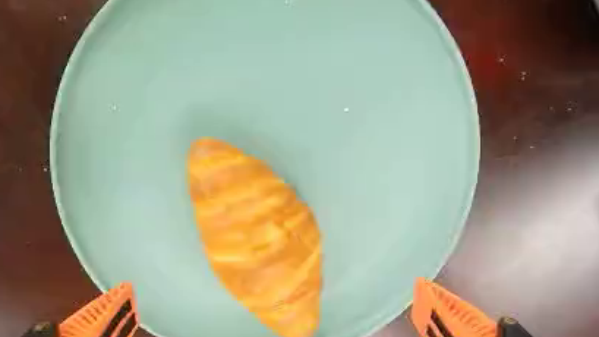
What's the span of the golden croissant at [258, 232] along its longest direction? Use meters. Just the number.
0.119
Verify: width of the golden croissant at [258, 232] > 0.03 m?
yes
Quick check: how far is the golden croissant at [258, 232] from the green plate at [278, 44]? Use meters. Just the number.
0.107
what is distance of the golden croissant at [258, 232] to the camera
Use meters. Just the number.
0.192
